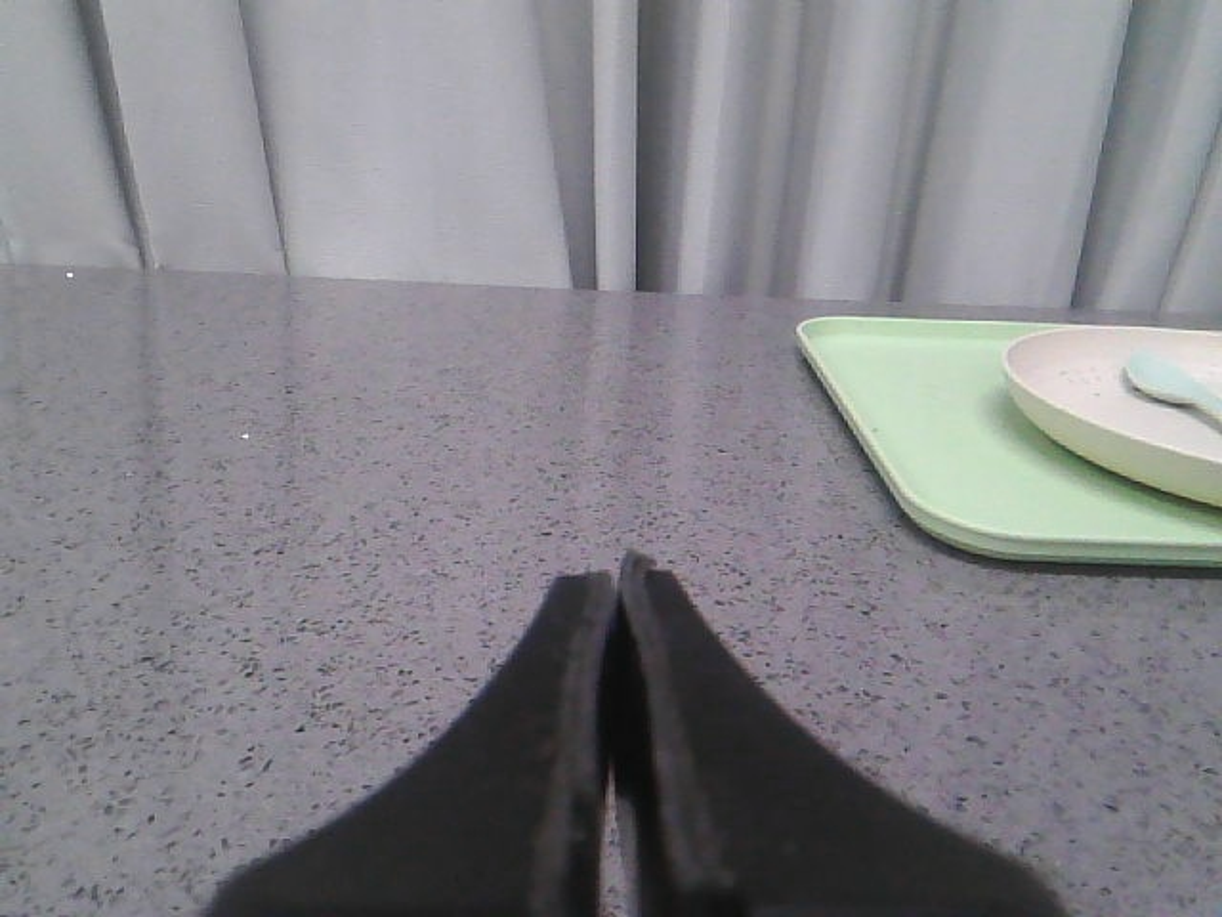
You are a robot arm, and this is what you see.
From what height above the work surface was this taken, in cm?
About 16.0 centimeters.
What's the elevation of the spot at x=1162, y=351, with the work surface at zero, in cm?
About 2.0 centimeters.
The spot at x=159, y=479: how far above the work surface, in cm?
About 0.0 centimeters.
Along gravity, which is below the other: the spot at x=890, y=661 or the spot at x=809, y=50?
The spot at x=890, y=661.
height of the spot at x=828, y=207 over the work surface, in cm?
About 5.9 centimeters.
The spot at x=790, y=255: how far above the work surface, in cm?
About 2.1 centimeters.
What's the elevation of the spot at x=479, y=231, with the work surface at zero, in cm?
About 3.6 centimeters.
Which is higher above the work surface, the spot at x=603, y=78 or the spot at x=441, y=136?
The spot at x=603, y=78.
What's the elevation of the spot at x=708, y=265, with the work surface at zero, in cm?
About 1.7 centimeters.
